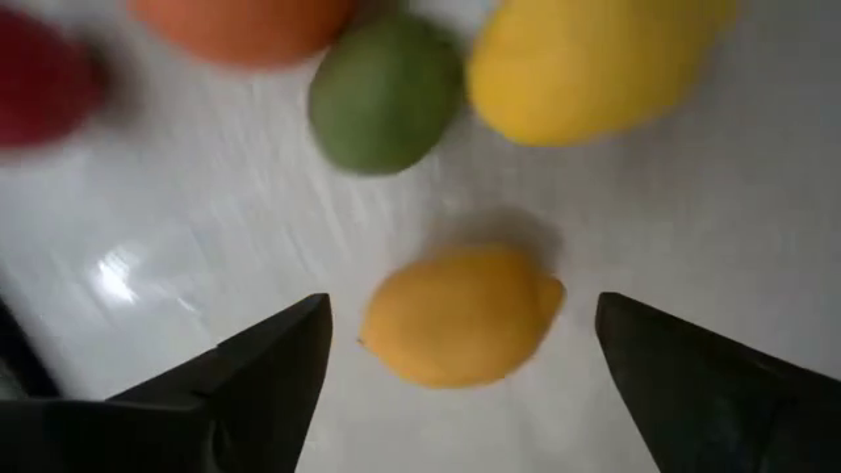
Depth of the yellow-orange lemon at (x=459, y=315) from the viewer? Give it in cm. approximately 13.2cm
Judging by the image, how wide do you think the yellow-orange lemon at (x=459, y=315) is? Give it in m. approximately 0.059m
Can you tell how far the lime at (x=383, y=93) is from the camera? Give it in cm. approximately 11.7cm
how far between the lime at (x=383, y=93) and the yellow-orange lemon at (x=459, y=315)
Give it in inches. approximately 2.7in
